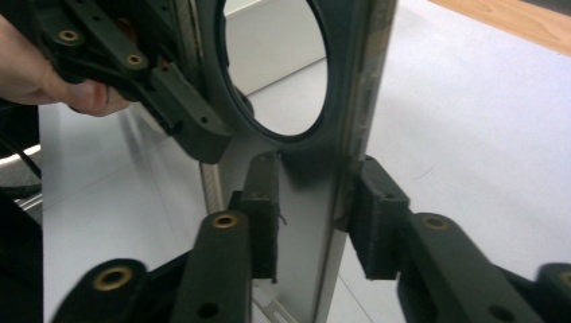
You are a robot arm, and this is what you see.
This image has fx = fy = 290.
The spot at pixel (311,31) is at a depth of 30.0 centimetres.
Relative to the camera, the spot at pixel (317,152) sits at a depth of 8.9 centimetres.
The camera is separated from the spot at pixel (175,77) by 11.6 centimetres.
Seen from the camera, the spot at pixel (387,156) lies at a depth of 24.8 centimetres.
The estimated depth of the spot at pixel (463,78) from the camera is 28.4 centimetres.
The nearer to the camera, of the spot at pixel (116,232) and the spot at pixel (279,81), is the spot at pixel (116,232).
